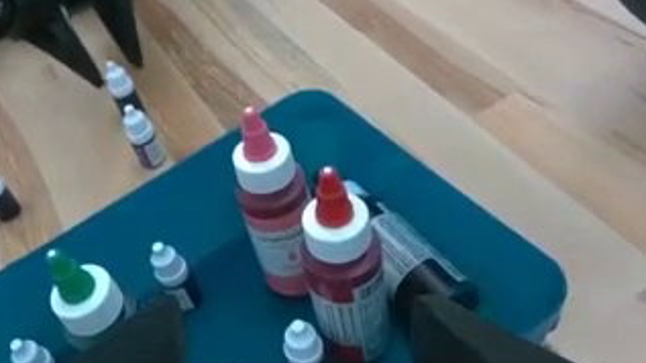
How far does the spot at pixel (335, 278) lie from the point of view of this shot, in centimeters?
Approx. 27.6 cm.
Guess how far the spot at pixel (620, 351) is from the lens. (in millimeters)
Approx. 320 mm.
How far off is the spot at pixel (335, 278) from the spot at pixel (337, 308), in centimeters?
Approx. 2.3 cm.
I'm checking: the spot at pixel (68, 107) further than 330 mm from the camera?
Yes.
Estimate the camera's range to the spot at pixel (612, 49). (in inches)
Approx. 18.3 in.
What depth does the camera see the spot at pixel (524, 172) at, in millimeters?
Approx. 403 mm.
